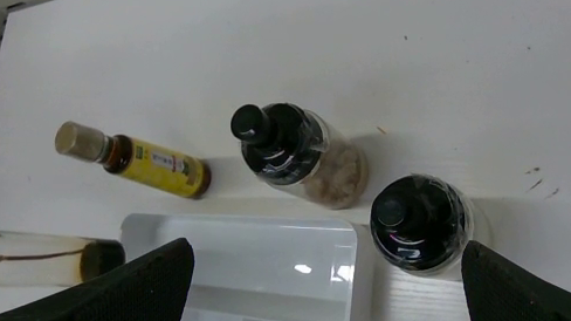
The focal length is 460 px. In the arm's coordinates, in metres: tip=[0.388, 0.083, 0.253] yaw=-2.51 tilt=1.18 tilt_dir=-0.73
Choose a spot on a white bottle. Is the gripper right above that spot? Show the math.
White bottle: pixel (418, 222)
Spot straight below the gripper: (440, 278)
Gap right in the image ≈ -0.001 m
Gap up in the image ≈ 0.028 m
Image right, in the arm's axes = (cos(yaw), sin(yaw)) = (cos(-2.51), sin(-2.51)) = (-0.807, -0.590)
Image up, in the arm's axes = (-sin(yaw), cos(yaw)) = (0.590, -0.807)
Move = gap right * image right + gap up * image up = -0.001 * (-0.807, -0.590) + 0.028 * (0.590, -0.807) = (0.017, -0.022) m
Goal = tip + move = (0.388, 0.083) + (0.017, -0.022) = (0.405, 0.061) m
Length of the move = sqrt(0.017^2 + (-0.022)^2) = 0.028 m
Lined up (within 0.02 m)? 0.028 >= 0.02, so no
